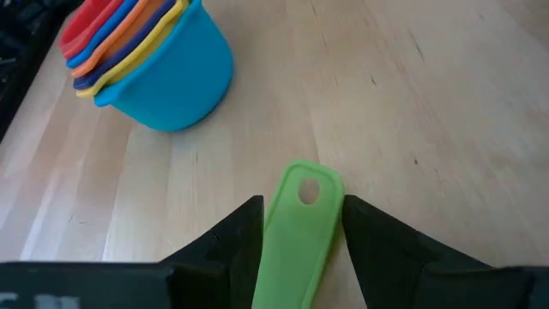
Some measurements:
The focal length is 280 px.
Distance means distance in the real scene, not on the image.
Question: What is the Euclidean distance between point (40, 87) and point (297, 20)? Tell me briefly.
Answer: roughly 15.0 inches

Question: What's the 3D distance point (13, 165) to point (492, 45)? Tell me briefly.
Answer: I'd say 16.5 inches.

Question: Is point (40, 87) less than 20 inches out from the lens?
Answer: Yes

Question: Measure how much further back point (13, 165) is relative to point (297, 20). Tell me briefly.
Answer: Around 4.4 inches, I think.

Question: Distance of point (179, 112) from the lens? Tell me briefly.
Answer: Estimated at 6.7 inches.

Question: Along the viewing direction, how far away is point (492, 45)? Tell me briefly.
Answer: The camera is 4.6 inches from point (492, 45).

